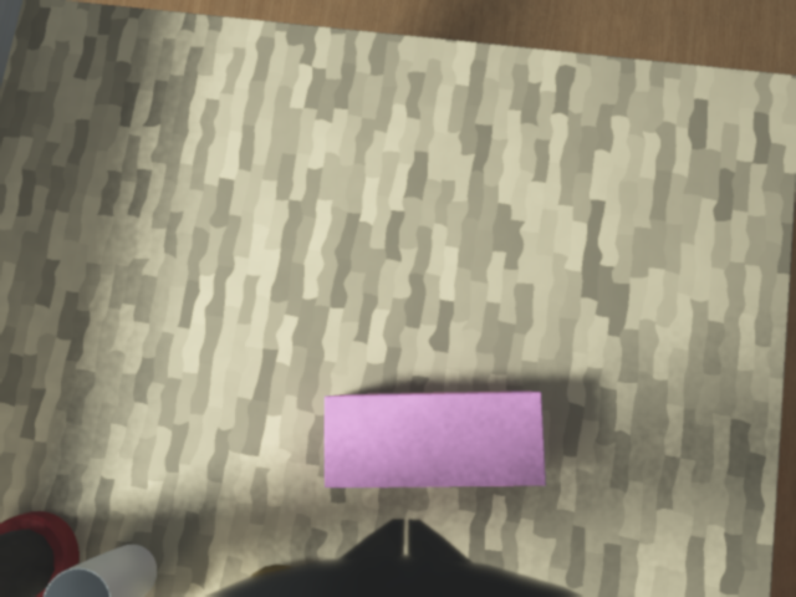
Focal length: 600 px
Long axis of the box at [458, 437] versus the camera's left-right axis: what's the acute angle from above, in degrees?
around 1°
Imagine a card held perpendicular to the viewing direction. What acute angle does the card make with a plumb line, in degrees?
around 81°
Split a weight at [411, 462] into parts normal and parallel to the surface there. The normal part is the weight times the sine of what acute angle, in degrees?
around 90°
